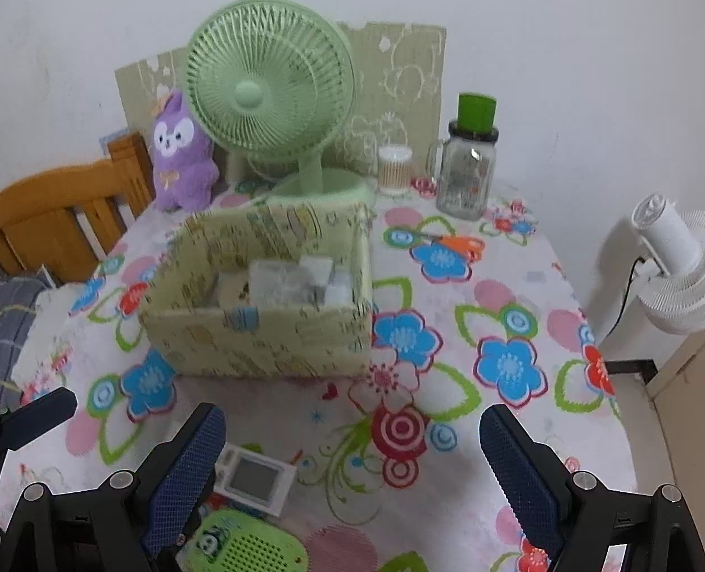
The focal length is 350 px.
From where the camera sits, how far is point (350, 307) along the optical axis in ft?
0.824

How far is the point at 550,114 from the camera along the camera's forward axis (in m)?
0.503

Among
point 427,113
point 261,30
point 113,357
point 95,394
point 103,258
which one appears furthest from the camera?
point 103,258

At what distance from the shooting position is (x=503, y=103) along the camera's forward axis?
50.8 cm

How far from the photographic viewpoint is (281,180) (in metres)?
0.576

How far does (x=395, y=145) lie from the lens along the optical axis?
58.6 cm

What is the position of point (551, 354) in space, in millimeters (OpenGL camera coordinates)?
(216, -71, -327)

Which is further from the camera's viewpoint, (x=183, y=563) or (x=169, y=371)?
(x=169, y=371)

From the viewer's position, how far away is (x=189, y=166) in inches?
20.40

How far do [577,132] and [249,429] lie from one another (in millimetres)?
716

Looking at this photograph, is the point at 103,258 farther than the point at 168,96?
Yes

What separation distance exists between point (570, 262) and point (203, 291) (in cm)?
79.1

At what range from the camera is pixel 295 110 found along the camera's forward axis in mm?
345

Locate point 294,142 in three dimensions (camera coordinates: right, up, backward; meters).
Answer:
(-0.069, 0.173, -0.388)

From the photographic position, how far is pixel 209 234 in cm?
37.7

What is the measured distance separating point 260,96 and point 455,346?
33.9 centimetres

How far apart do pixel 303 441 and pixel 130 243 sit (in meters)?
0.470

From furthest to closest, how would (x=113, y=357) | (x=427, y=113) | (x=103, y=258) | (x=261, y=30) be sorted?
1. (x=103, y=258)
2. (x=427, y=113)
3. (x=113, y=357)
4. (x=261, y=30)

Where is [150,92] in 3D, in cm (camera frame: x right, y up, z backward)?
(-38.4, 38.0, -50.6)

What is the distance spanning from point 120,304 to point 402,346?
379mm

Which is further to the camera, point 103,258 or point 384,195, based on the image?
point 103,258

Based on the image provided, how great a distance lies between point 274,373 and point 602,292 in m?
0.904

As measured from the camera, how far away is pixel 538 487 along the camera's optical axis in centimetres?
6.4
